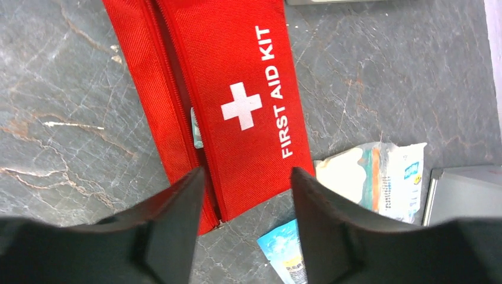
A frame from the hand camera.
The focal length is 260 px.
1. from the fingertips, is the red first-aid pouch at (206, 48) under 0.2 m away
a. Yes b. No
a.
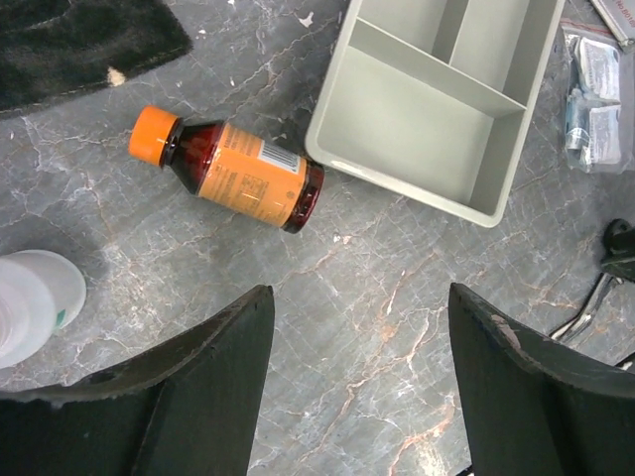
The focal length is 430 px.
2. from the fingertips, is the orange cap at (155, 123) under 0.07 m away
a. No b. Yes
a.
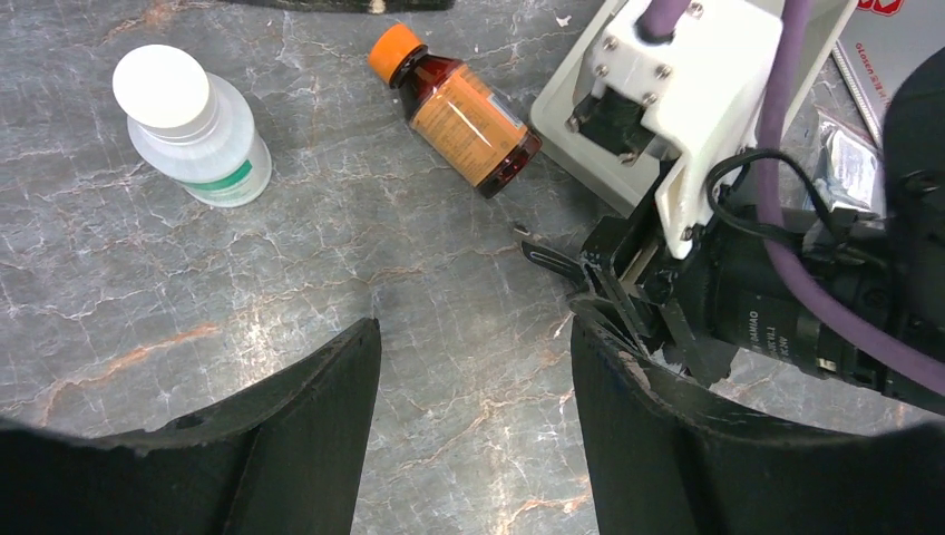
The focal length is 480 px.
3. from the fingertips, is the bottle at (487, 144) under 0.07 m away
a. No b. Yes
a.
